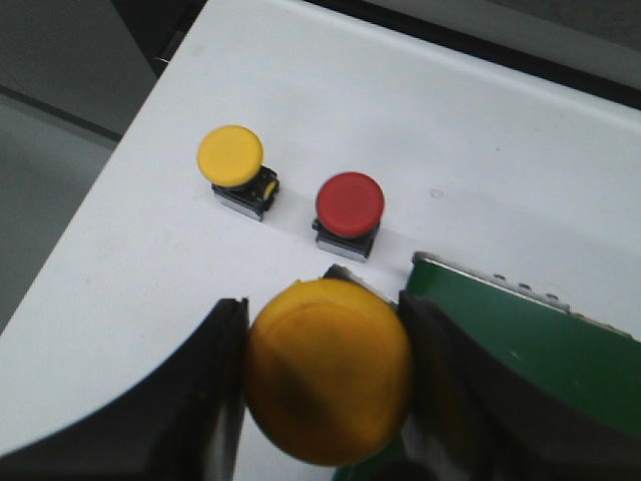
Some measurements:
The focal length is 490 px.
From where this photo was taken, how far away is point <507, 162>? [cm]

Around 35.5 cm

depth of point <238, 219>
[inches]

Around 13.8 in

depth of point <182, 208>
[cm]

Around 35.5 cm

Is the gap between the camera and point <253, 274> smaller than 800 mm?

Yes

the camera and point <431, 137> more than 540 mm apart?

No

